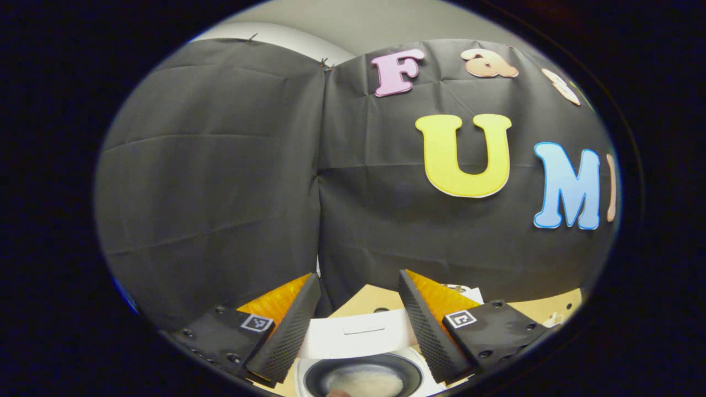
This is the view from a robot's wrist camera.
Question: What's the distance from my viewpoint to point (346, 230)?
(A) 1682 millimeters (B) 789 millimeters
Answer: B

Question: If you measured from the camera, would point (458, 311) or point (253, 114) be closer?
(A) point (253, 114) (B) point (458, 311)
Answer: B

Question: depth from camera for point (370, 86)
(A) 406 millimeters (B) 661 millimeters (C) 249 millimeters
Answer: B

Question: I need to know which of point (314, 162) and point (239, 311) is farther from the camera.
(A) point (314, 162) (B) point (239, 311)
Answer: A

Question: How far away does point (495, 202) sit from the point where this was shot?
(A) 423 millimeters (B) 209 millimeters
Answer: A

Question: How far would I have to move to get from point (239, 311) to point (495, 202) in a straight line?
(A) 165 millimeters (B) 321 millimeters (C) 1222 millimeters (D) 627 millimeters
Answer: D

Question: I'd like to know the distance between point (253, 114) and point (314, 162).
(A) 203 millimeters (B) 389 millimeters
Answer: B

